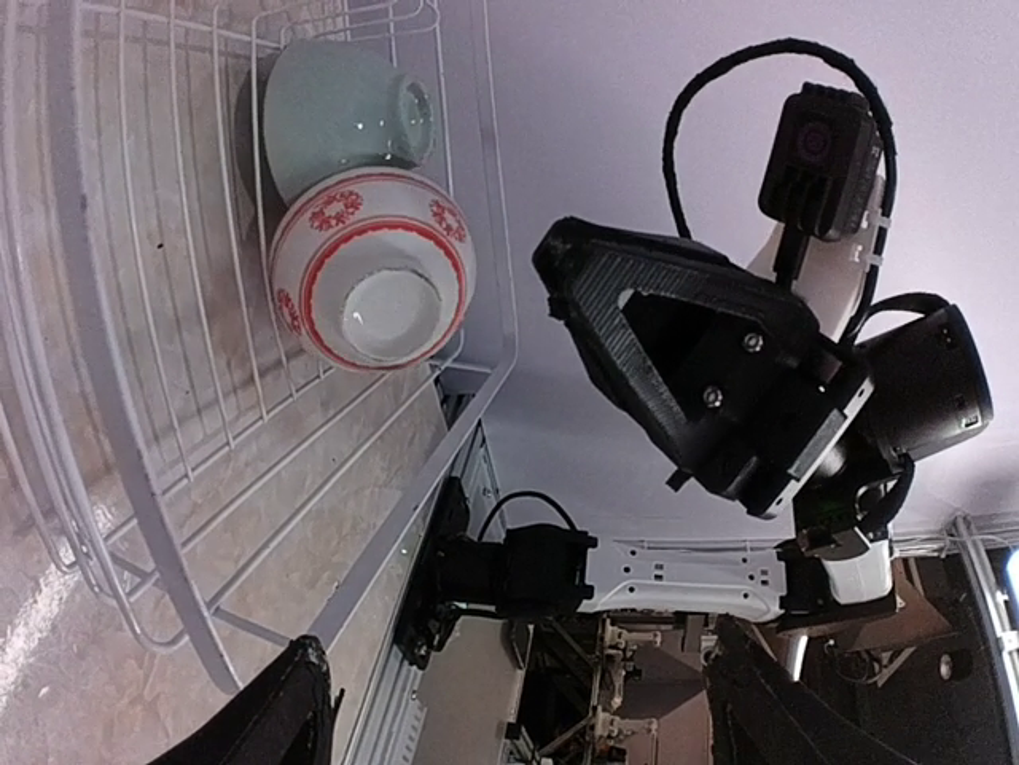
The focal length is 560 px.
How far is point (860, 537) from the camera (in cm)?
24.0
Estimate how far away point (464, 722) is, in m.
0.602
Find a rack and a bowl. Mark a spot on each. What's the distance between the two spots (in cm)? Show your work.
Rack: at (153, 343), depth ≈ 21.0 cm
Bowl: at (373, 266), depth ≈ 22.1 cm
Difference across the image ≈ 10.3 cm
Depth difference = 22.1 - 21.0 = 1.1 cm
Total distance = √(difference across the image² + depth difference²) = √(10.3² + 1.1²) = 10.4 cm
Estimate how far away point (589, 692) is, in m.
3.306
